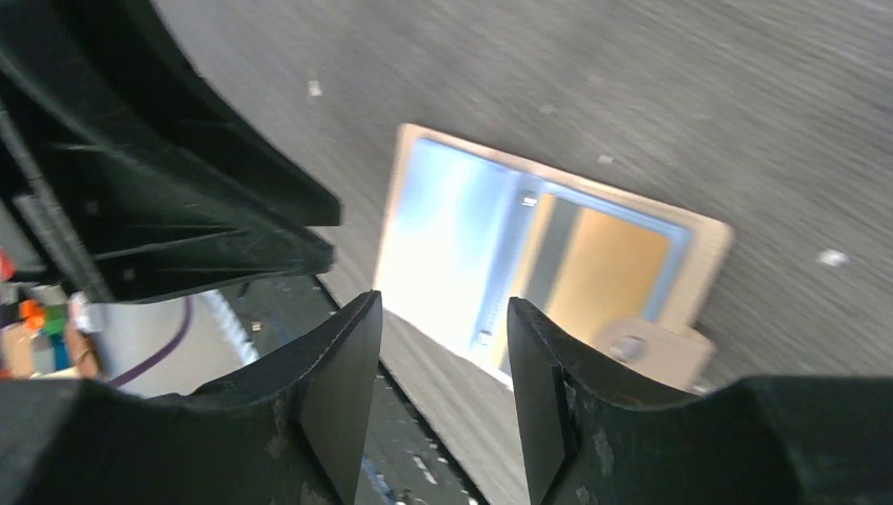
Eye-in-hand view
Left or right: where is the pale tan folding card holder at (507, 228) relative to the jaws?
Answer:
right
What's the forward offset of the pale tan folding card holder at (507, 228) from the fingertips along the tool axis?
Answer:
5.8 centimeters
